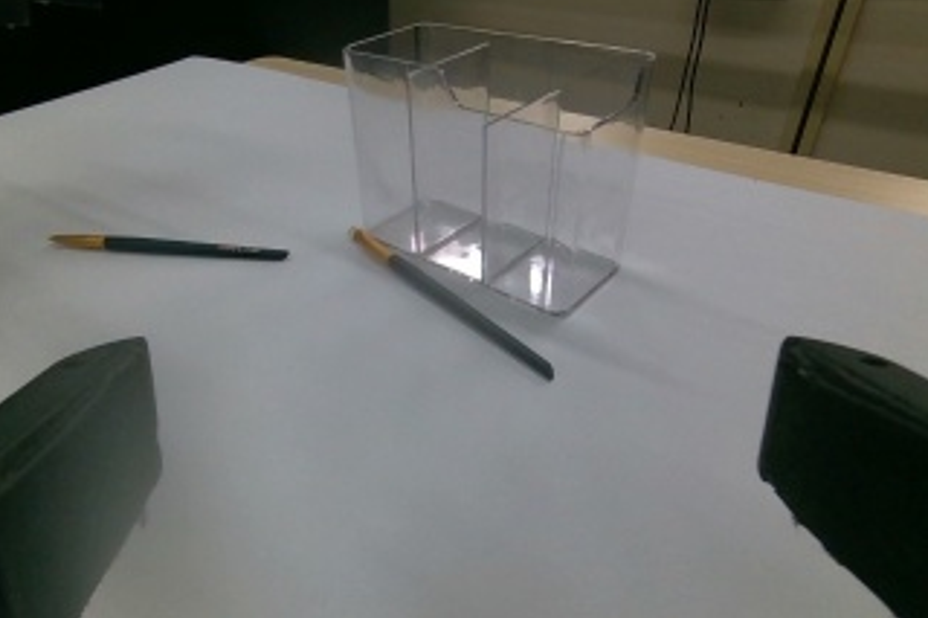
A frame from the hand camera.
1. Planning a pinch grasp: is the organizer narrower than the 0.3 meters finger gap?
Yes
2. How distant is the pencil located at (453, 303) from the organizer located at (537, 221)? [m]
Approximately 0.054 meters
